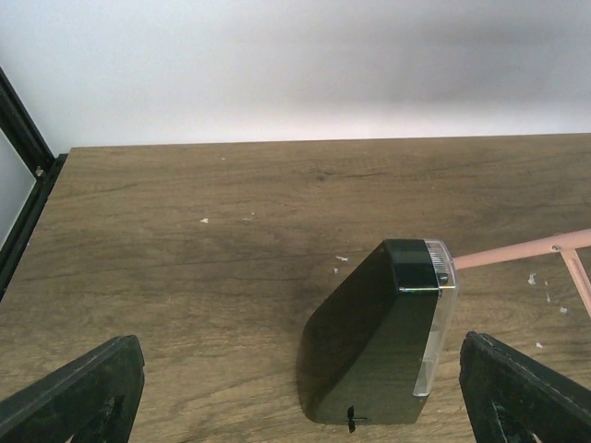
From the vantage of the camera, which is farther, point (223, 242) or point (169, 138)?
point (169, 138)

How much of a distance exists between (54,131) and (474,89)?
65.1cm

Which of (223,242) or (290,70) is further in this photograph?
(290,70)

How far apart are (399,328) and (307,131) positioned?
43.3cm

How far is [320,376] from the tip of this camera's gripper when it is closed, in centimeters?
20.6

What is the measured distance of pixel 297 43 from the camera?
0.483m

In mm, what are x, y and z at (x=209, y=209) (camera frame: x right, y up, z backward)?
(-121, 20, -488)

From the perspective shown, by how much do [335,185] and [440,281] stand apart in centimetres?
34.6

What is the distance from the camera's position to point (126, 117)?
1.761 feet

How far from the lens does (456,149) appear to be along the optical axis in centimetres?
60.1

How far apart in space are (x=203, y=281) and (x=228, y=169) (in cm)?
19.6

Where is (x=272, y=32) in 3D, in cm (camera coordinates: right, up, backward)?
(-3.4, 25.1, -47.0)

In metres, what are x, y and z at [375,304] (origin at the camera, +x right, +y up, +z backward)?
(0.045, -0.047, -0.214)

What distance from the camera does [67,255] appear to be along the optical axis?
43.0 cm

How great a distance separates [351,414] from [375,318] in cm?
14.1

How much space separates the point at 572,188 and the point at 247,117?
0.513 metres

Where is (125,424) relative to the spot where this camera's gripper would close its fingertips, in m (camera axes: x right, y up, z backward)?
(-0.042, -0.013, 0.010)

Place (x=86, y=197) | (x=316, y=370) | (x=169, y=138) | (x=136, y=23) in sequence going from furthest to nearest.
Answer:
(x=169, y=138)
(x=86, y=197)
(x=136, y=23)
(x=316, y=370)

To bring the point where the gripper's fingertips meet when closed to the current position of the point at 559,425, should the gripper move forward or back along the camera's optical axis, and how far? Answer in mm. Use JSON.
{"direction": "back", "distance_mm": 35}

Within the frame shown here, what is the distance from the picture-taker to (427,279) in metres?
0.198

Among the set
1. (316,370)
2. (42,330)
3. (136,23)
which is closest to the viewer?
(316,370)

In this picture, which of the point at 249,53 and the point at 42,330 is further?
the point at 249,53

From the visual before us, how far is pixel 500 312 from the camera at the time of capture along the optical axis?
1.343 feet

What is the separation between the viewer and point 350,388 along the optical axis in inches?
10.55

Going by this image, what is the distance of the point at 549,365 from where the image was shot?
372 millimetres

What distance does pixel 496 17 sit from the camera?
48.5 centimetres

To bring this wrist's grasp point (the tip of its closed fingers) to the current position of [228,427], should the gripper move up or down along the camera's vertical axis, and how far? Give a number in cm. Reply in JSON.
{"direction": "down", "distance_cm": 14.7}
